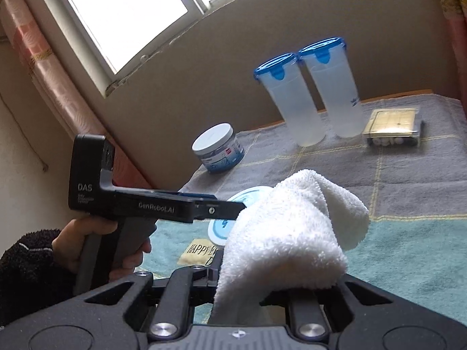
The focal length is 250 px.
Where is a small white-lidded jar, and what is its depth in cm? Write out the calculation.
Pixel: (217, 149)
Endpoints: (200, 160), (236, 138)
Size in pixels = √((236 − 200)² + (160 − 138)²) = 42 px
Actual size ≈ 9.1 cm
Distance = focal length × actual size ÷ size in pixels = 250 × 9.1 ÷ 42 = 54.2 cm
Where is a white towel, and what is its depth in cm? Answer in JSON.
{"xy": [289, 240], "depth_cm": 7.9}
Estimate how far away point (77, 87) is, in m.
1.16
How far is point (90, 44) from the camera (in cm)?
101.8
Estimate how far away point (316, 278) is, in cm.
7.7
